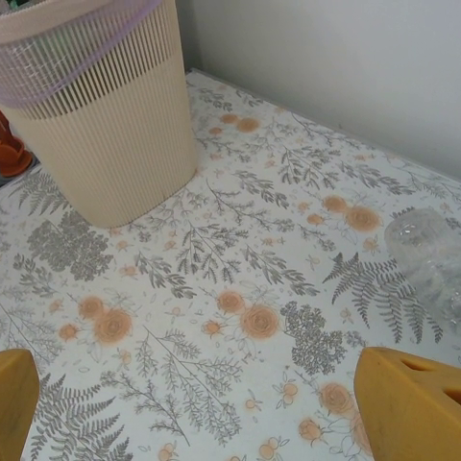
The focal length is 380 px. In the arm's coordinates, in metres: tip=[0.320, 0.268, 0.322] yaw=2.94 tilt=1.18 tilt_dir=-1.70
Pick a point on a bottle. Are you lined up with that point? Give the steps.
Bottle: pixel (454, 287)
Where the gripper would land if lowered straight down: below the image
Error right in the image ≈ 0.236 m
Error up in the image ≈ 0.184 m
Image right, in the arm's axes = (cos(yaw), sin(yaw)) = (cos(2.94), sin(2.94)) = (-0.980, 0.200)
Image up, in the arm's axes = (-sin(yaw), cos(yaw)) = (-0.200, -0.980)
Move = error right * image right + error up * image up = 0.236 * (-0.980, 0.200) + 0.184 * (-0.200, -0.980) = (-0.268, -0.133) m
Goal = tip + move = (0.320, 0.268) + (-0.268, -0.133) = (0.052, 0.135) m
Distance to move = sqrt((-0.268)^2 + (-0.133)^2) = 0.299 m
Lined up (within 0.02 m)? 0.299 >= 0.02, so no
